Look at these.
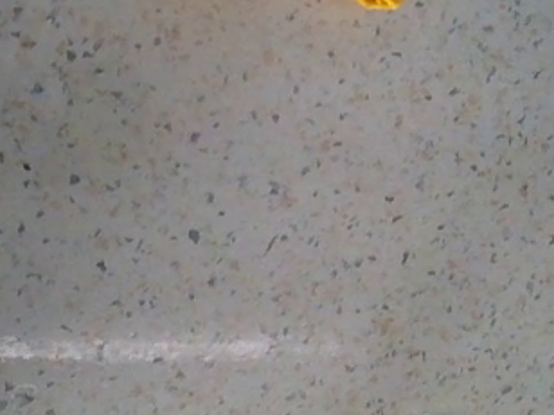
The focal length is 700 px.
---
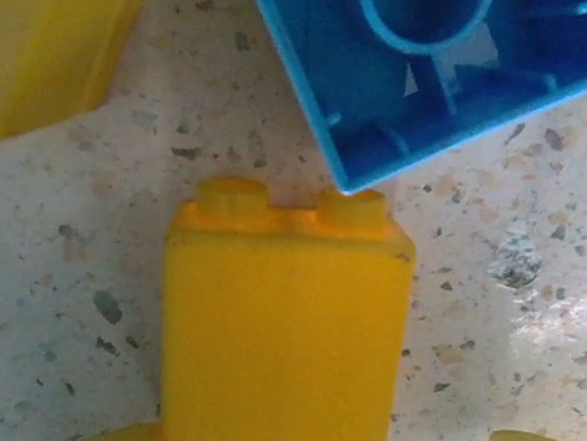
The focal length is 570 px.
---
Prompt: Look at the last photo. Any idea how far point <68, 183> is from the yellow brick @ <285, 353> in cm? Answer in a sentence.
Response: The real-world distance between point <68, 183> and the yellow brick @ <285, 353> is approximately 3.9 centimetres.

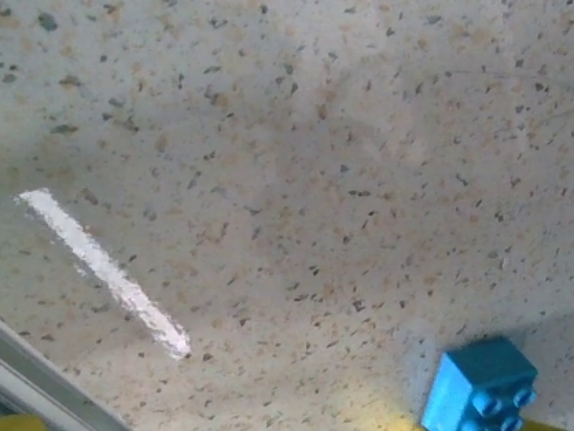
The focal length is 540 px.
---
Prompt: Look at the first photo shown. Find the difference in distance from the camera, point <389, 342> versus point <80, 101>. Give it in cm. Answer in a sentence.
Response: Taking point <80, 101> as the reference, point <389, 342> is farther away by 6.5 centimetres.

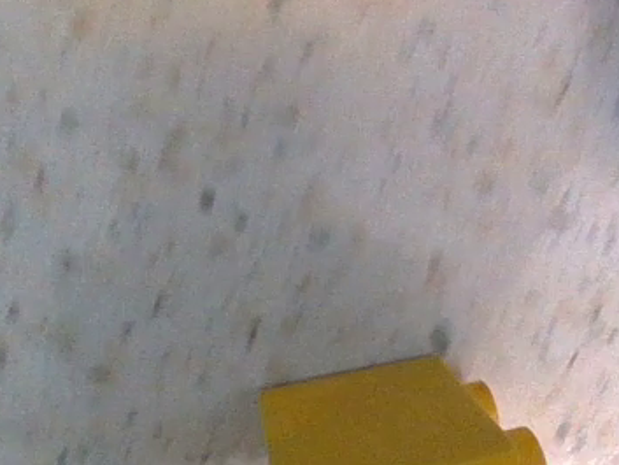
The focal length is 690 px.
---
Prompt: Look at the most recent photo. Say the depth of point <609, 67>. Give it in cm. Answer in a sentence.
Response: The depth of point <609, 67> is 10.1 centimetres.

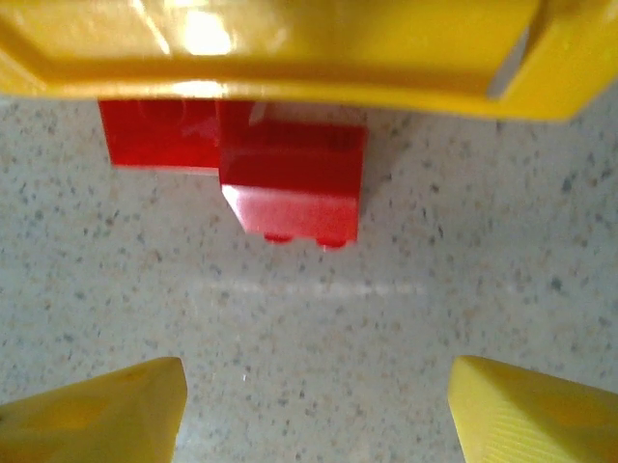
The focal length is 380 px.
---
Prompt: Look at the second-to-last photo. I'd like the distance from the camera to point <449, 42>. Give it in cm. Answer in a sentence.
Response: The camera is separated from point <449, 42> by 9.8 centimetres.

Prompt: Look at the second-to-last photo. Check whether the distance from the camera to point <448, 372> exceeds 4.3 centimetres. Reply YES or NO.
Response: YES

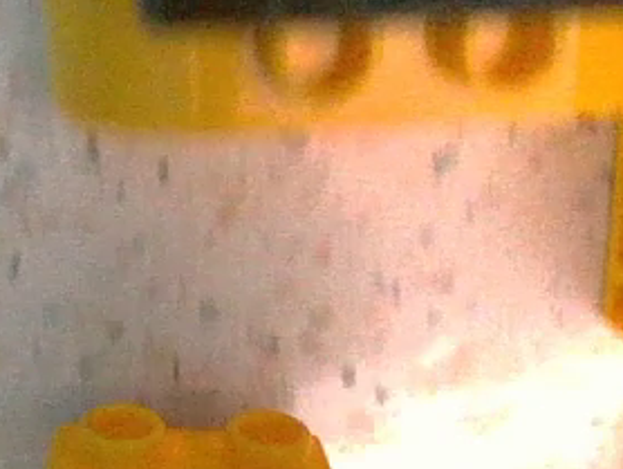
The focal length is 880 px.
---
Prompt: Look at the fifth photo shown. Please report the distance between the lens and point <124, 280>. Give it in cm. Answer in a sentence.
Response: From where the picture was taken, point <124, 280> is about 14.4 centimetres away.

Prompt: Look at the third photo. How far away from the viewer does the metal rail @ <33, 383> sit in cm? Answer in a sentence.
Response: The camera sees the metal rail @ <33, 383> at a depth of 15.8 centimetres.

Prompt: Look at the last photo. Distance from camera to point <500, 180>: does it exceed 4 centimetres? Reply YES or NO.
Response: YES

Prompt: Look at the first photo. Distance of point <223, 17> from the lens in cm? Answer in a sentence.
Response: The image puts point <223, 17> at a depth of 18.6 centimetres.

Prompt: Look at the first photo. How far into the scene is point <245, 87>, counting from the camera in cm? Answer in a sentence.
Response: The distance between the lens and point <245, 87> is 19.4 centimetres.

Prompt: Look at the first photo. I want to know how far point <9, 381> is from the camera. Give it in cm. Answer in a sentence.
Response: The z-distance from the camera to point <9, 381> is 19.0 centimetres.

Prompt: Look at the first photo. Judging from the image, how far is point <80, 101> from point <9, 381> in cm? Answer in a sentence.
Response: The distance of point <80, 101> from point <9, 381> is about 8.2 centimetres.

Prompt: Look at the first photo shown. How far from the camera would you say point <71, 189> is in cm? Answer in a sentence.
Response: The distance between the lens and point <71, 189> is 18.2 centimetres.

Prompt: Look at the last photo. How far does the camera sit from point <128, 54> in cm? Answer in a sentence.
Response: In camera coordinates, point <128, 54> has a depth of 7.6 centimetres.

